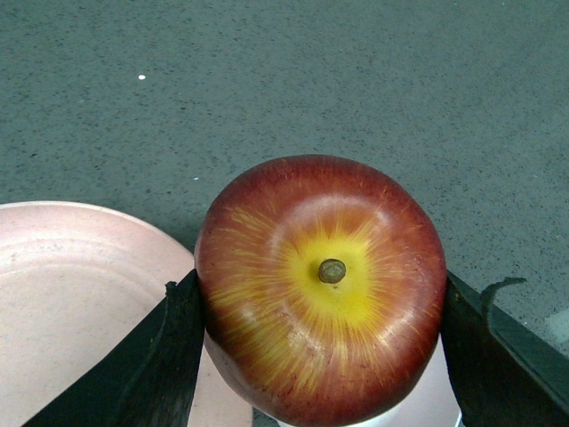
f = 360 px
Question: Roughly how far is pixel [505, 324] from pixel [538, 52] in the actual scene?
Options: 0.16 m | 0.09 m | 0.29 m | 0.54 m
Answer: 0.54 m

Question: Roughly how far is pixel [478, 74] from pixel [340, 235] in the actual scene?
Options: 0.24 m | 0.42 m
Answer: 0.42 m

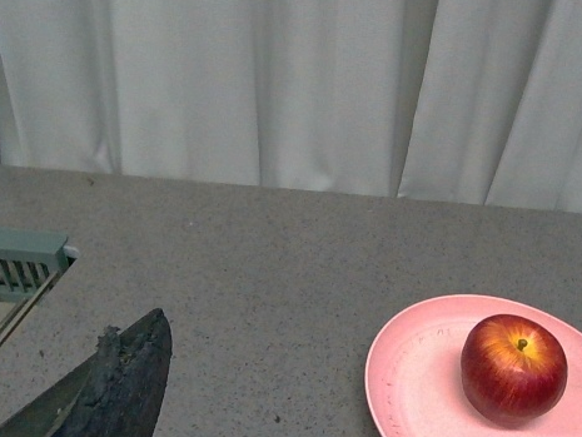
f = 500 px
Question: Roughly how far is pixel [279, 150] from pixel [485, 51] in the actual scene?
Options: 1.42 m | 0.14 m | 0.30 m | 0.65 m
Answer: 0.30 m

Question: Roughly how far is pixel [90, 311] from pixel [512, 18] in the actual scene?
Options: 0.57 m | 0.37 m | 0.89 m | 1.38 m
Answer: 0.57 m

